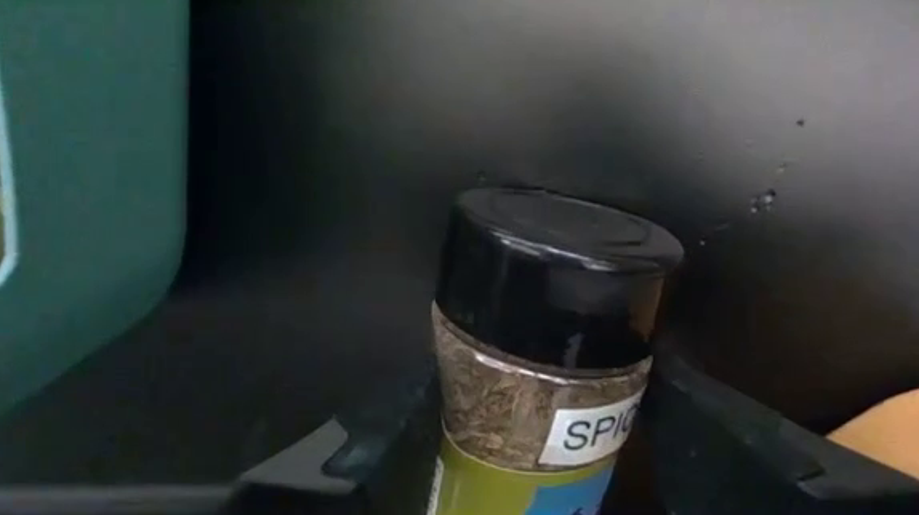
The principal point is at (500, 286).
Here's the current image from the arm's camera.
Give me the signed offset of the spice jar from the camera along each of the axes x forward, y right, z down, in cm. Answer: (8.4, 0.7, 1.3)
